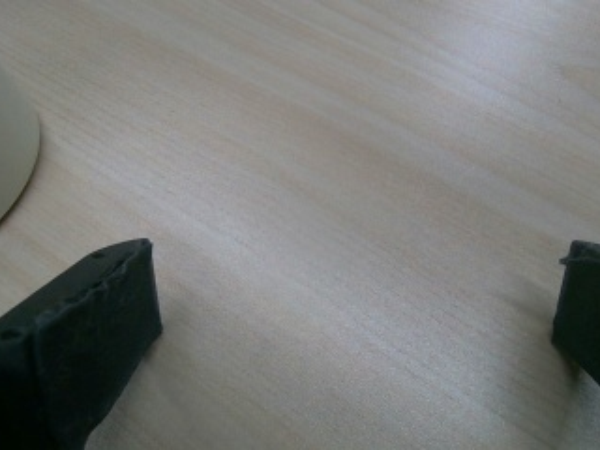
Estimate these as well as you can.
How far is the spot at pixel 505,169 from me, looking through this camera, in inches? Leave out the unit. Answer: 4.6
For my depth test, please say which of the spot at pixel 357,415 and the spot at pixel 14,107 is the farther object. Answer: spot at pixel 14,107
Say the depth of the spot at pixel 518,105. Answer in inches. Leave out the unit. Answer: 5.0
